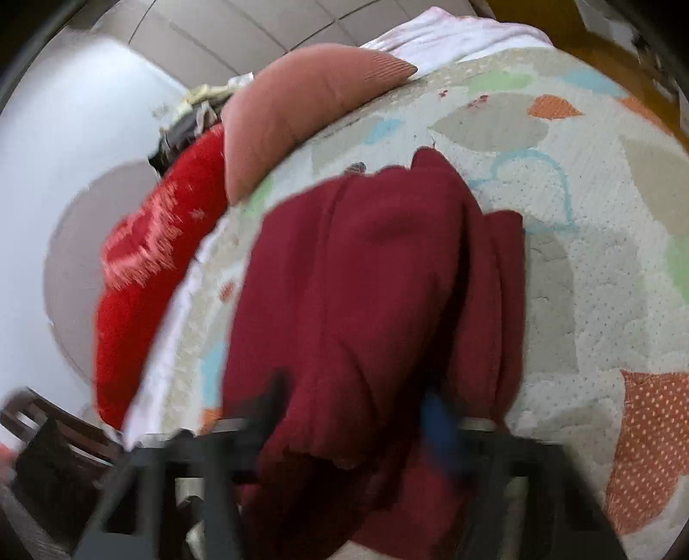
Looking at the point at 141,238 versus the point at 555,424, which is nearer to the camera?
the point at 555,424

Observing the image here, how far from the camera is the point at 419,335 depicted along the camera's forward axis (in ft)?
0.32

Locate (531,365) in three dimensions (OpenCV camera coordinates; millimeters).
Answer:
(97, 31, 112)

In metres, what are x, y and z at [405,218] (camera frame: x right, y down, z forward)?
(0.028, -0.040, 0.117)

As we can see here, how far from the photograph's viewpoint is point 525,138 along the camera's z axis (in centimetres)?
15.6

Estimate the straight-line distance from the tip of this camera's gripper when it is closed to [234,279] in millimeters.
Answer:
303

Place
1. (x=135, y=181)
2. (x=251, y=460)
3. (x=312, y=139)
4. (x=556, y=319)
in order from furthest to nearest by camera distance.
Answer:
(x=135, y=181), (x=312, y=139), (x=556, y=319), (x=251, y=460)

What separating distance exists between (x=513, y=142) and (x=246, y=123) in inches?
16.72

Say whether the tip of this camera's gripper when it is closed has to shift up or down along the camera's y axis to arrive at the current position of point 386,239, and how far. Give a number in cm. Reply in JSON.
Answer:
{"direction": "up", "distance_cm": 6.7}

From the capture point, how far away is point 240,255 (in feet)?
1.30

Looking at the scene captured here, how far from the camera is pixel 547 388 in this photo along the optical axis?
0.331 feet

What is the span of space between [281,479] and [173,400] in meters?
0.38

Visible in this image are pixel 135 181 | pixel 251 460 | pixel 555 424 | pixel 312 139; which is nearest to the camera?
pixel 251 460

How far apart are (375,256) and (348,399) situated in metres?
0.06

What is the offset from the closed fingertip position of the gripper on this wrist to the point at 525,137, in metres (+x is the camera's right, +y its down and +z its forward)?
(0.155, -0.183, 0.027)

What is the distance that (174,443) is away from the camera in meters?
0.07

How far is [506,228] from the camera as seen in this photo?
0.14m

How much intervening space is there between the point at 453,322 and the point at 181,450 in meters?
0.12

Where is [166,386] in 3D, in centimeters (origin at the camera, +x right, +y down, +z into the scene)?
(-33.0, 14.8, 39.0)

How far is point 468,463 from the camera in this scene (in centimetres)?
6.1

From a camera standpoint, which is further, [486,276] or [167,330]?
[167,330]

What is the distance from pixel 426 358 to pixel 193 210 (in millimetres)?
616

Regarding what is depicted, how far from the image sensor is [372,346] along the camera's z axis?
0.09 meters

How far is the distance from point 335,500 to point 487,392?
0.289ft

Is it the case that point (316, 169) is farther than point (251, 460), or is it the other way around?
point (316, 169)

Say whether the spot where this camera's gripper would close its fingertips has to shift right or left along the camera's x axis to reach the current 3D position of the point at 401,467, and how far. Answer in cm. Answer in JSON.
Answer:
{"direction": "right", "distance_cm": 2.4}

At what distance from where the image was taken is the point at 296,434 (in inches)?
3.14
